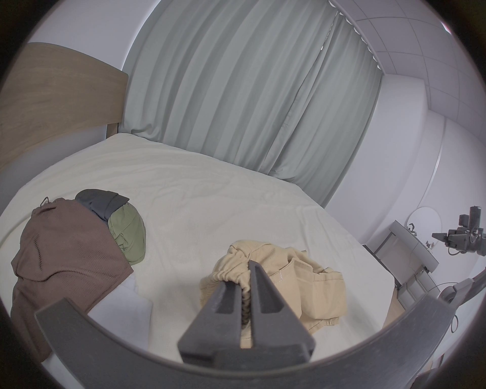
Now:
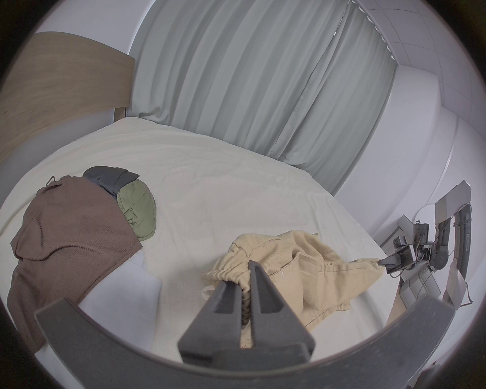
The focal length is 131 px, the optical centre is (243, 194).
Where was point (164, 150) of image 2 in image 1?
[154, 170]
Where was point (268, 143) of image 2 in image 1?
[258, 158]
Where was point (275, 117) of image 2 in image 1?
[264, 133]
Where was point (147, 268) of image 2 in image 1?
[139, 290]
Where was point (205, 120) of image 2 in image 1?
[196, 137]
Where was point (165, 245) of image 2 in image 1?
[155, 268]
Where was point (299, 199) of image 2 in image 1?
[288, 215]
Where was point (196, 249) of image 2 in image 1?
[183, 272]
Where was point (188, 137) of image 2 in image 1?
[178, 155]
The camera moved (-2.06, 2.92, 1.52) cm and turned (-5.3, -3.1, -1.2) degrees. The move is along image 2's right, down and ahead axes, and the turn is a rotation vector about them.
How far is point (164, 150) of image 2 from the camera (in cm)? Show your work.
Match in image 1: (154, 170)
Lens distortion: too large to triangulate
Depth by eye ~ 52.7 cm
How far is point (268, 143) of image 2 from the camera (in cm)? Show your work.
Match in image 1: (258, 158)
Lens distortion: small
Corrected for the turn = (258, 158) rotated by (5.3, 3.1, 1.2) degrees = (267, 145)
Parallax in y = 145 - 143 = 2 px, too small to triangulate
Depth by eye ~ 128.4 cm
